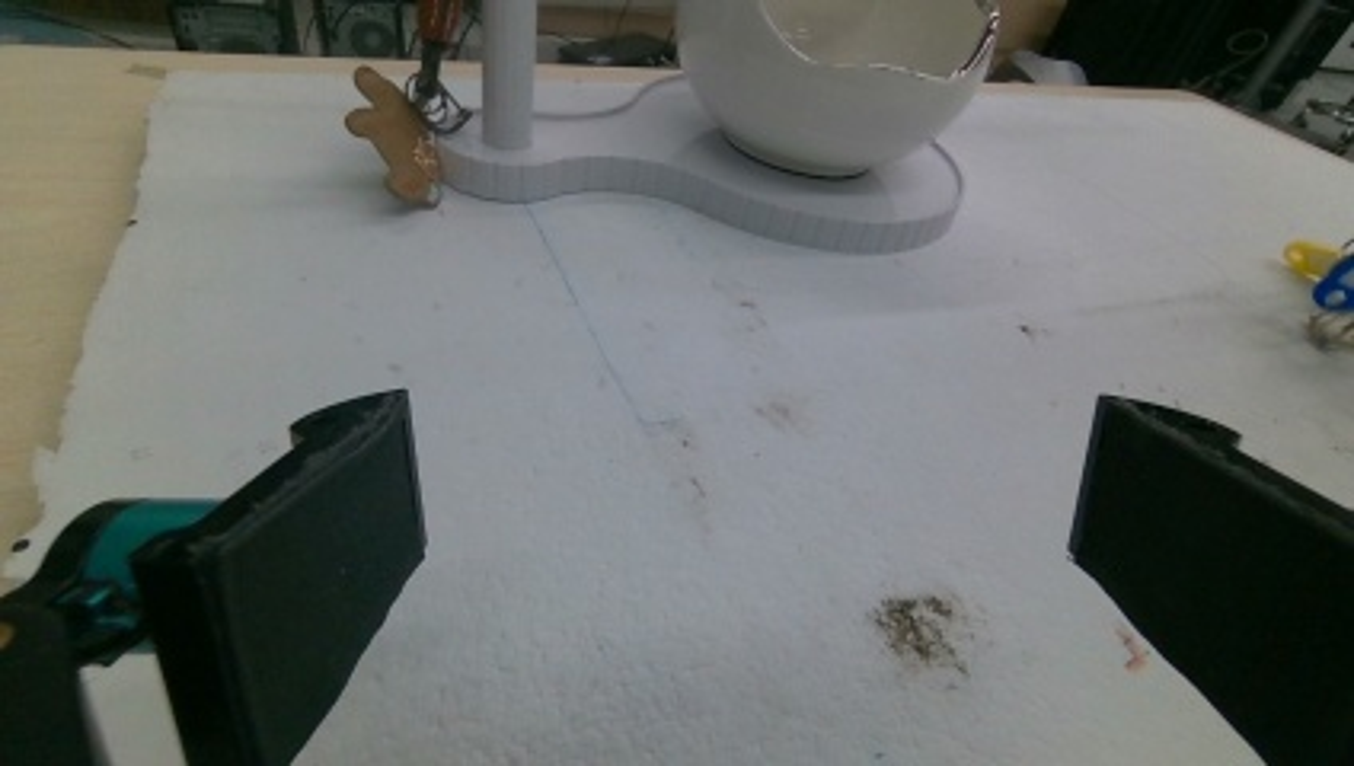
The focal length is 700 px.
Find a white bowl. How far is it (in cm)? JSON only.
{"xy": [835, 81], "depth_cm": 25.8}
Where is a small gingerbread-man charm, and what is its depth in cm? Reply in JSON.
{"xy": [387, 122], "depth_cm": 25.4}
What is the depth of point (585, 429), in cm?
19.4
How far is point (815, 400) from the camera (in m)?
0.220
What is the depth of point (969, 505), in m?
0.199
